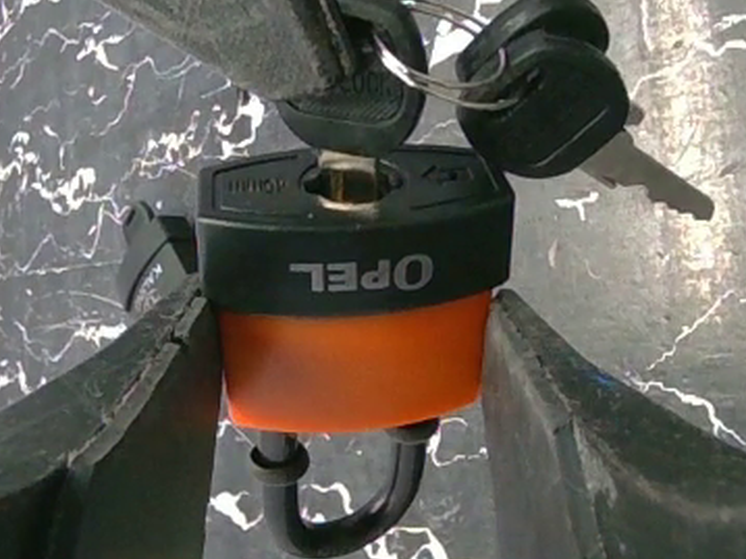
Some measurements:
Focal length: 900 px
[request] Quick check: width of the padlock near <354, 254> (mm)? No need to be exact.
[reply] 42 mm
[request] Depth estimate for the key near <354, 119>, please. Report lengths in mm. No need to be exact.
[reply] 125 mm
[request] Tell me the distance from the viewpoint to the padlock near <354, 254>. Report lengths in mm. No need to be exact.
[reply] 123 mm
[request] How far does the padlock near <354, 254> sit from the key near <354, 119> (mm)? No need to be exact.
[reply] 19 mm
